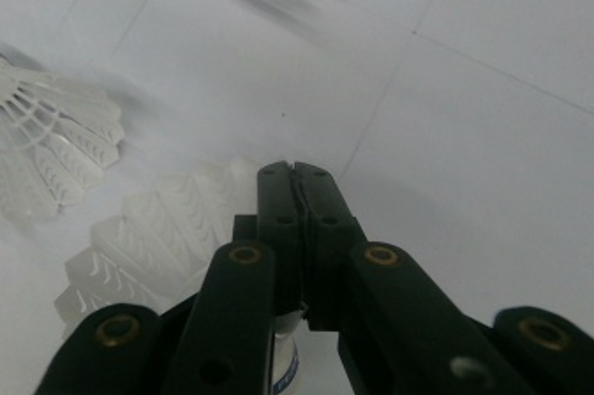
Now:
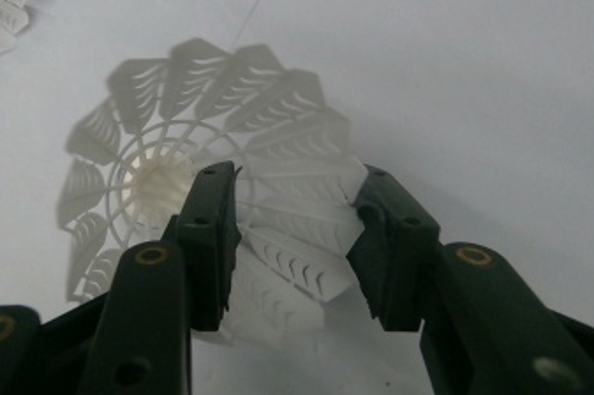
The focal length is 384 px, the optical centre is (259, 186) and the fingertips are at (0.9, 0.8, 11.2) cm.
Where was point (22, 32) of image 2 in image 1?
[110, 166]
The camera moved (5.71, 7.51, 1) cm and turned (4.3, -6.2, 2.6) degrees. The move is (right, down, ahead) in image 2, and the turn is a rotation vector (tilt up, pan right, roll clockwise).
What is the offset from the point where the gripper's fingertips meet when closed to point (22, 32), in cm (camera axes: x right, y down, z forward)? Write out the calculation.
In image 1: (110, 166)
Lens distortion: small
Without the rotation = (110, 166) rotated by (-4.3, 6.2, -2.6) degrees = (156, 201)
Disparity in y = 201 - 32 = 169 px
Pixels from centre = 201 - 186 = 15 px
Depth = (focal length * move down - pixels from centre * move ahead) / disparity = (384 * 7.51 - 15 * 1) / 169 = (2883.84 - 15) / 169 = 2868.84 / 169 = 17.0 cm
Right of the camera ~ -10.7 cm
Down from the camera ~ -6.8 cm
Offset = (right, down, depth) - fingertips = (-10.7, -6.8, 17.0) - (0.9, 0.8, 11.2) = (-11.6, -7.6, 5.8) cm
Between the fingers? no
